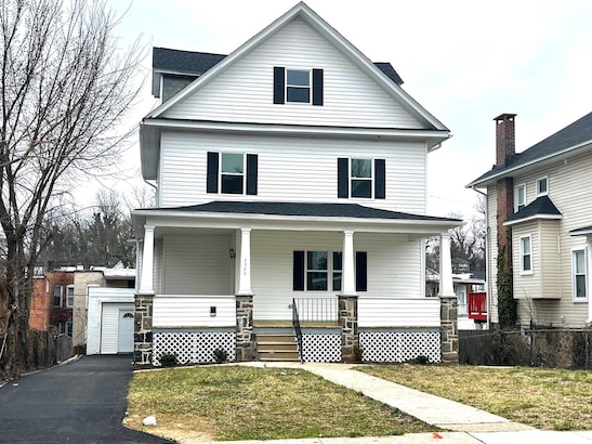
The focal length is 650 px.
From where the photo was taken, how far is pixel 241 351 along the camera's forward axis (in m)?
16.5

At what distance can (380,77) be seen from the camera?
20.1 m

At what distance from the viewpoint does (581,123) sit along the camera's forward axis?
82.8ft

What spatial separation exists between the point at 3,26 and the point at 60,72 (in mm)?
1659

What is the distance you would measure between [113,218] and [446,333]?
41.5 metres

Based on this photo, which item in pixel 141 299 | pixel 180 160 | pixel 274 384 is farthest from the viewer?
pixel 180 160

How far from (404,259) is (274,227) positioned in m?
5.31

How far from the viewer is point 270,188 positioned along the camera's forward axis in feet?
64.4

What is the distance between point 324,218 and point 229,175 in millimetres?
3834

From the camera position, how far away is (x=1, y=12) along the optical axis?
15.3 m

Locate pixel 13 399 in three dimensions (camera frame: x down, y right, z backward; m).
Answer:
(3.07, -4.90, -11.08)

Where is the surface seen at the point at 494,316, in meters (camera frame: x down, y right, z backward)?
(4.07, 8.50, -27.98)

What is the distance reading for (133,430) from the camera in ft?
27.0

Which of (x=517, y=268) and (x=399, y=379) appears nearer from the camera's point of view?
(x=399, y=379)

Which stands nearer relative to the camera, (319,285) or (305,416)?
(305,416)

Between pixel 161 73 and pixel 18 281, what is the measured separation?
8.65 m

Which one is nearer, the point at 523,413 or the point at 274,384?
the point at 523,413

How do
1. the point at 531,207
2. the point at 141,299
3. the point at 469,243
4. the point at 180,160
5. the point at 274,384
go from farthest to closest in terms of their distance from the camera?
the point at 469,243
the point at 531,207
the point at 180,160
the point at 141,299
the point at 274,384

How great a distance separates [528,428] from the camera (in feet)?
26.6

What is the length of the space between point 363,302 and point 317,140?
5.49 meters

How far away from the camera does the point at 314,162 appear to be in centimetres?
1996

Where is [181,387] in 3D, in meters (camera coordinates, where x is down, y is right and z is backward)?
(3.07, -2.13, -11.95)

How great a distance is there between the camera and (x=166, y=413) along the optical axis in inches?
369
